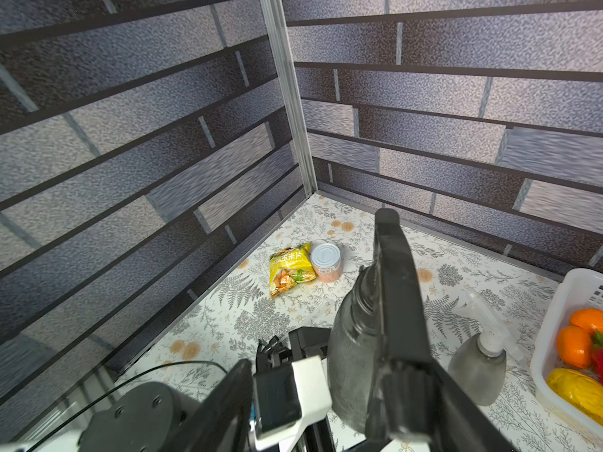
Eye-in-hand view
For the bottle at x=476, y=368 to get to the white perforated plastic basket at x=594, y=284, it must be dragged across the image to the right.
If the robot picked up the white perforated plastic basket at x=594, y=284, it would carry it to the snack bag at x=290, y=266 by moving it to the left in the frame.
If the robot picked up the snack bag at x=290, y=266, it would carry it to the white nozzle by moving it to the right in the frame.
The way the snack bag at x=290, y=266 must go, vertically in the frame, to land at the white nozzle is down.
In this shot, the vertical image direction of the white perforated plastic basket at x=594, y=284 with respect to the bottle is up.
